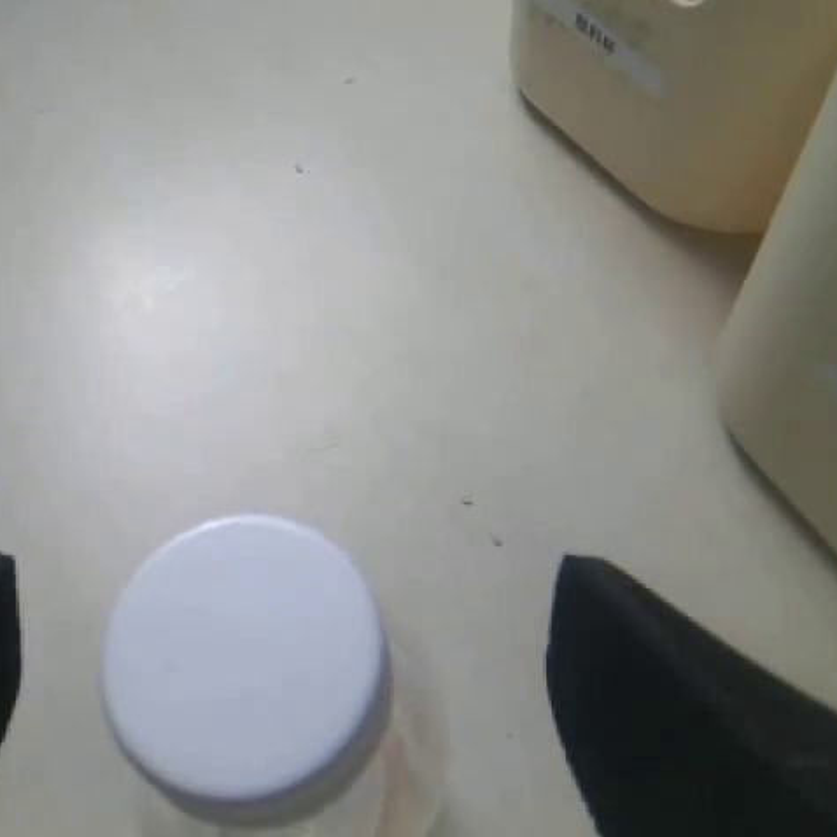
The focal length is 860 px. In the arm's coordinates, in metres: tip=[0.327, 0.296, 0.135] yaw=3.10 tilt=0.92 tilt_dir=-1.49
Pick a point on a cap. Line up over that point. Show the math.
Cap: pixel (270, 739)
Where the gripper would land: (289, 612)
Gap right in the picture ≈ -0.001 m
Gap up in the picture ≈ -0.018 m
Picture right, in the arm's axes = (cos(yaw), sin(yaw)) = (cos(3.10), sin(3.10)) = (-0.999, 0.042)
Picture up, in the arm's axes = (-sin(yaw), cos(yaw)) = (-0.042, -0.999)
Move = gap right × picture right + gap up × picture up = -0.001 × (-0.999, 0.042) + (-0.018) × (-0.042, -0.999) = (0.002, 0.018) m
New position = tip + move = (0.327, 0.296) + (0.002, 0.018) = (0.329, 0.314) m
Distance to move = √(0.002² + 0.018²) = 0.018 m
Already lined up (within 0.02 m)? 0.018 < 0.02, so yes
